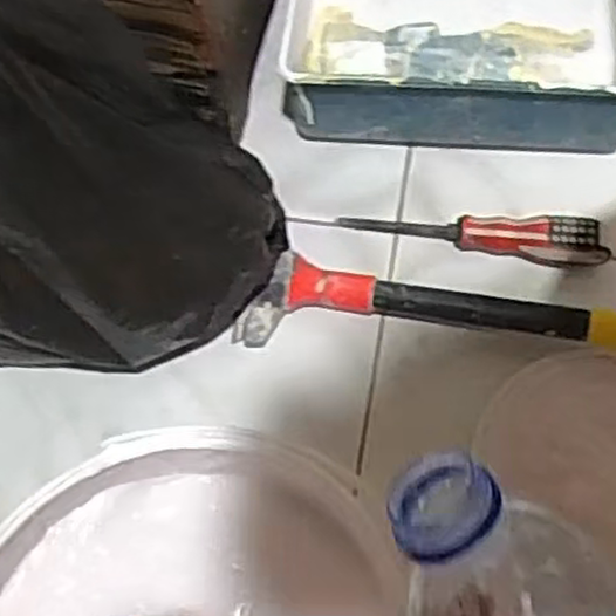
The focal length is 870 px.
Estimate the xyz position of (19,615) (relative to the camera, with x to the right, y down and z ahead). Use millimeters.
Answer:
(-116, 123, 392)

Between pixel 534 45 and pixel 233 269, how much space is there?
13.31 inches

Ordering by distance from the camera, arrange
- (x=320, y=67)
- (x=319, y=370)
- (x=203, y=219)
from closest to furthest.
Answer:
(x=203, y=219), (x=319, y=370), (x=320, y=67)

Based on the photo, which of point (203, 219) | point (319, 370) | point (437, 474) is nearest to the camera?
point (437, 474)

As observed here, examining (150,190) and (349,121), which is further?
(349,121)

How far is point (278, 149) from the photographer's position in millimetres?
753

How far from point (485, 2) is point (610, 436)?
0.399 meters

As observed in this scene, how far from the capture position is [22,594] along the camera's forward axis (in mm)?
398

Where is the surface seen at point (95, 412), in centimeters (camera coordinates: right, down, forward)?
(-13.9, 6.7, 61.2)

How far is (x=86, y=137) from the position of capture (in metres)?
0.487

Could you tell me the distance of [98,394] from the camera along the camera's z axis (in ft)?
2.019

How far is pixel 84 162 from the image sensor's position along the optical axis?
481mm

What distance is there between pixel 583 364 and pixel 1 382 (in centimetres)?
39.0

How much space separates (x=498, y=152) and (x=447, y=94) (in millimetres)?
87

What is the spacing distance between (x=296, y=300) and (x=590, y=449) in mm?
219

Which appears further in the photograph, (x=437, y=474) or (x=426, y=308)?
(x=426, y=308)

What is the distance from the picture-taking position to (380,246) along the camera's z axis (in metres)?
0.649

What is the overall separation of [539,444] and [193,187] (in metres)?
0.271

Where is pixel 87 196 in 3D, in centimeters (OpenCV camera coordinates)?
(-12.2, -6.3, 49.4)

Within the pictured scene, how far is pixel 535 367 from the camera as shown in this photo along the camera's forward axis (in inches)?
22.69

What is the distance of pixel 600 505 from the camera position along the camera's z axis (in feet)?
1.764

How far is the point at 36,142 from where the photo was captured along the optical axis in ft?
1.502
